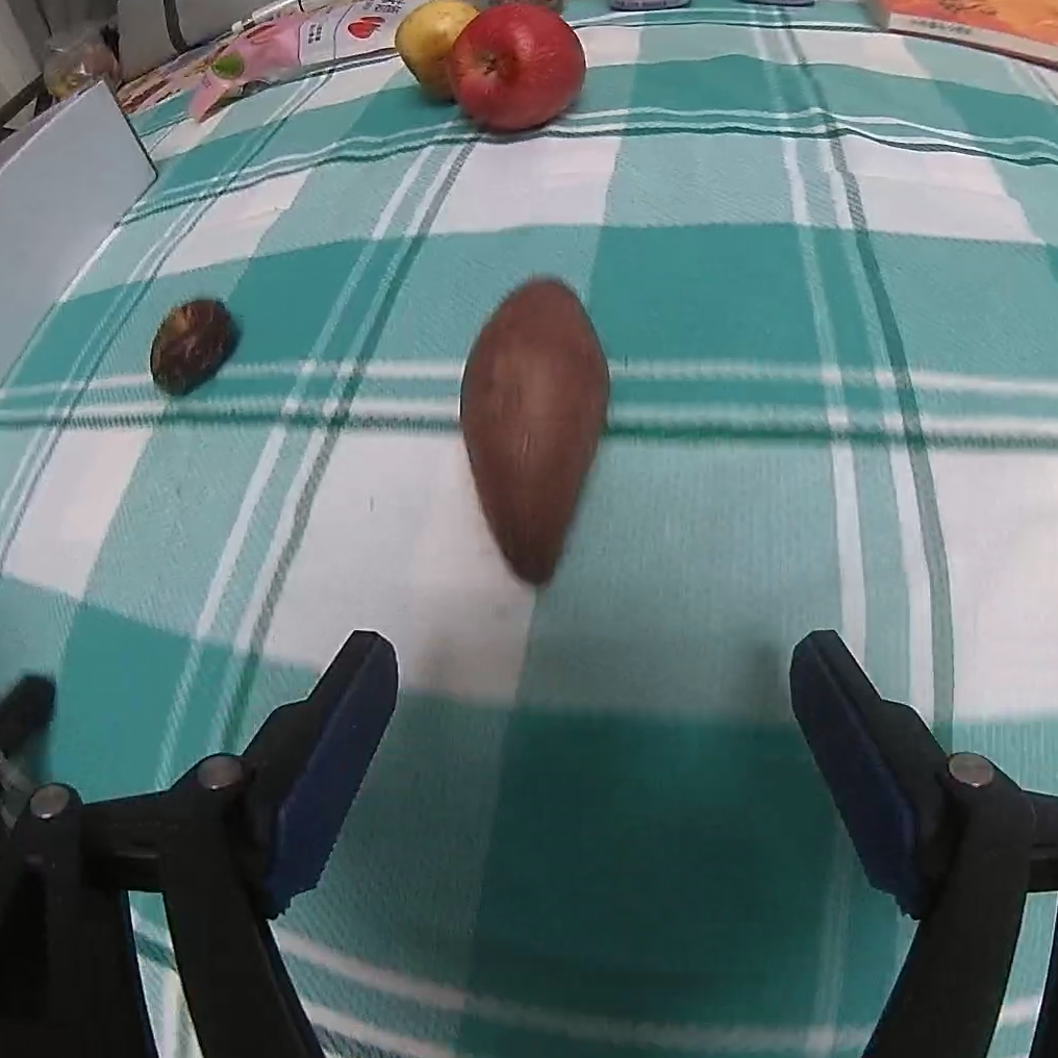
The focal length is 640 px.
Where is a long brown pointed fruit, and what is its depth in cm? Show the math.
Location: (537, 422)
Opposite edges: (459, 423), (600, 438)
Size in pixels = sqrt((600 - 459)^2 + (438 - 423)^2) = 142 px
Real size ≈ 3.5 cm
Distance = focal length * real size / size in pixels = 640 * 3.5 / 142 = 15.8 cm
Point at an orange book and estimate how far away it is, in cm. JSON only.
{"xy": [977, 4], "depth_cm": 31.8}
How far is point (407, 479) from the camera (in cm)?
18.2
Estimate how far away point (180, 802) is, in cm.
6.2
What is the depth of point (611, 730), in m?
0.14
